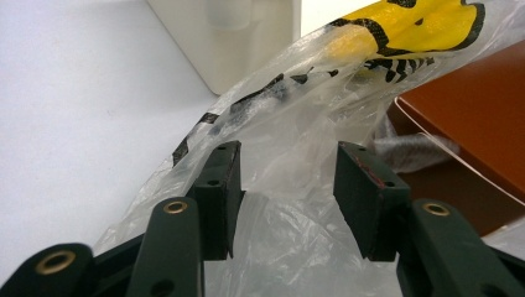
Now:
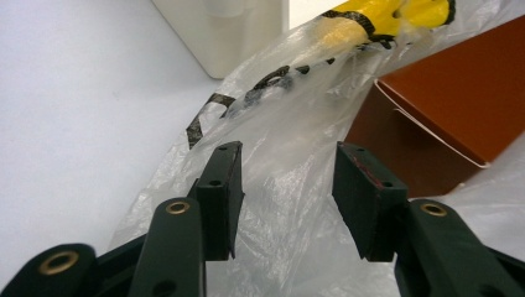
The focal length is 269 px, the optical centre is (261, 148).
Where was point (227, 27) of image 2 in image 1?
[231, 41]
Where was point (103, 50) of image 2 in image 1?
[100, 63]
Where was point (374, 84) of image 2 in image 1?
[402, 110]
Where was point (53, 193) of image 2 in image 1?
[31, 226]
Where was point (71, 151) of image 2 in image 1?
[56, 176]
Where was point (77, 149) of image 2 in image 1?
[63, 173]
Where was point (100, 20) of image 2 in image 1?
[100, 32]
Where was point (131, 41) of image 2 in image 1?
[131, 54]
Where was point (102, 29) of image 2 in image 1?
[101, 41]
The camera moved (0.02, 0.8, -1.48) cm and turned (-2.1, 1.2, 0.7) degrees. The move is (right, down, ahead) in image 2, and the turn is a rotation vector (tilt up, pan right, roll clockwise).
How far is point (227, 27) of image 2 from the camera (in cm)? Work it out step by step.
Same point in image 1: (231, 41)
Lens distortion: small
With the camera's turn undone = (231, 41) rotated by (2.1, -1.2, -0.7) degrees = (223, 30)
Parallax in x = 223 - 227 = -4 px, too small to triangulate
Depth ≈ 14.6 cm
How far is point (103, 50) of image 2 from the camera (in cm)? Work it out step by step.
Same point in image 1: (100, 63)
Lens distortion: small
With the camera's turn undone = (100, 63) rotated by (2.1, -1.2, -0.7) degrees = (89, 53)
Parallax in x = 89 - 103 = -14 px
Pixels from centre = 89 - 261 = -172 px
Depth = (focal length × move right - pixels from centre × move ahead) / parallax = (269 × 0.02 - (-172) × (-1.48)) / (-14) = (5.38 - 254.56) / (-14) = -249.18 / (-14) = 17.8 cm
